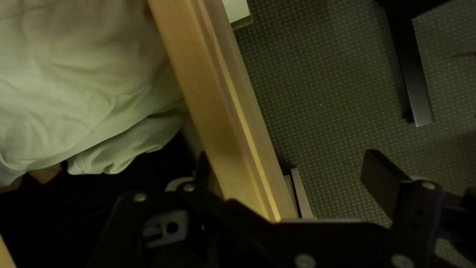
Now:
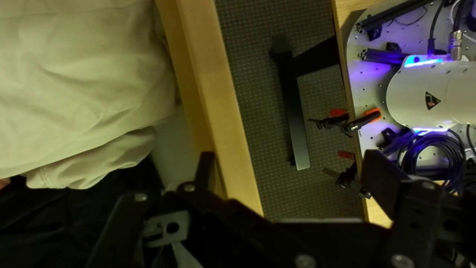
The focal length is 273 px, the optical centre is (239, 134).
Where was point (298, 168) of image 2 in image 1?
[417, 124]
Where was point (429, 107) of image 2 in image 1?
out of view
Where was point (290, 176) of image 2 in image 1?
[405, 135]
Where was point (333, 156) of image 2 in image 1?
[460, 107]
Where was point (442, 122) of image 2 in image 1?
out of view
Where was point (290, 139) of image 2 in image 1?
[404, 93]
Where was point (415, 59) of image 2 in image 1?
out of view
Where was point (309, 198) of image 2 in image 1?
[431, 159]
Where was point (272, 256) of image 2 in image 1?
on the gripper
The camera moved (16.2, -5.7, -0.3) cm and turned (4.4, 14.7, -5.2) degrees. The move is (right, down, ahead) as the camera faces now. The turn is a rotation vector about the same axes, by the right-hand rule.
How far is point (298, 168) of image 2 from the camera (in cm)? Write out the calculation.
In image 1: (417, 124)
Lens distortion: small
With the camera's turn undone = (417, 124) rotated by (-4.4, -14.7, 5.2) degrees = (329, 156)
Parallax in x = 329 - 298 = 31 px
Pixels from centre = 329 - 239 = 90 px
Depth = (focal length * move right - pixels from centre * move ahead) / parallax = (273 * 16.2 - 90 * (-0.3)) / 31 = (4422.6 - (-27)) / 31 = 4449.6 / 31 = 143.5 cm
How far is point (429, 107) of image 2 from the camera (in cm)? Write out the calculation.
In image 1: out of view, so can't triangulate
Estimated depth: about 53.9 cm
